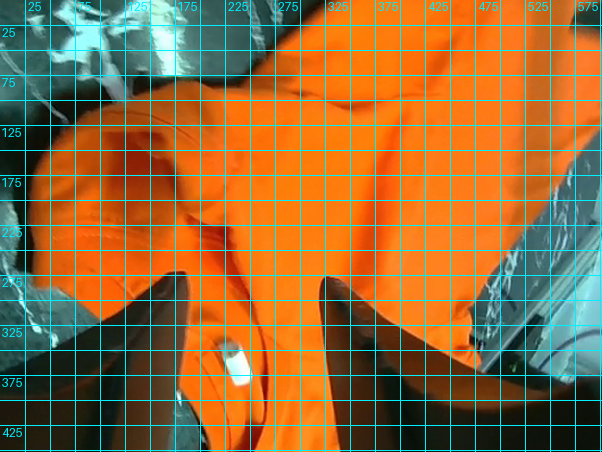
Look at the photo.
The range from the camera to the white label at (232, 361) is 24.2 centimetres.
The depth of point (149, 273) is 19.1 centimetres.
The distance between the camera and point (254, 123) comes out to 19.7 centimetres.
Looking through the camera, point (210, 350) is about 24.1 centimetres away.
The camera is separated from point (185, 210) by 17.3 centimetres.
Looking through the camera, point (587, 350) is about 91.0 centimetres away.
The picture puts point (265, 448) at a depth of 30.0 centimetres.
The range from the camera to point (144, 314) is 10.3 centimetres.
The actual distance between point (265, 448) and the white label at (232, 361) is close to 8.9 centimetres.
